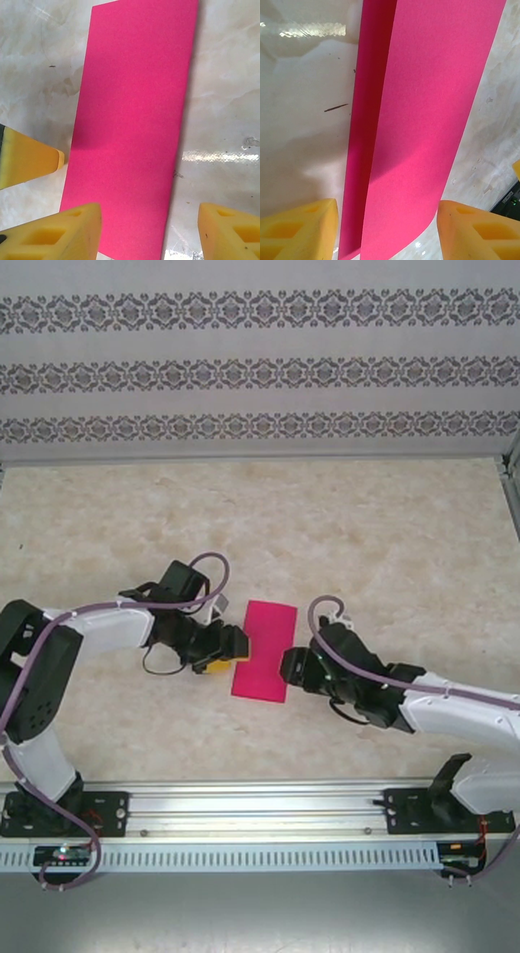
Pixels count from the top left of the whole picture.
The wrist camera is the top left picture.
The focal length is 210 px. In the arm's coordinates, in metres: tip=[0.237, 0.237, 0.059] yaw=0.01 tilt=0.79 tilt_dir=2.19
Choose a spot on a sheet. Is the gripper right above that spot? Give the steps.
Sheet: pixel (133, 120)
Where the gripper would land: (189, 198)
Gap right in the image ≈ -0.040 m
Gap up in the image ≈ 0.055 m
Image right, in the arm's axes = (cos(yaw), sin(yaw)) = (cos(0.01), sin(0.01)) = (1.000, 0.010)
Image up, in the arm's axes = (-sin(yaw), cos(yaw)) = (-0.010, 1.000)
Move = gap right * image right + gap up * image up = -0.040 * (1.000, 0.010) + 0.055 * (-0.010, 1.000) = (-0.041, 0.055) m
New position = tip + move = (0.237, 0.237) + (-0.041, 0.055) = (0.196, 0.292) m
Distance to move = sqrt((-0.041)^2 + 0.055^2) = 0.069 m
Lined up (within 0.02 m)? 0.069 >= 0.02, so no
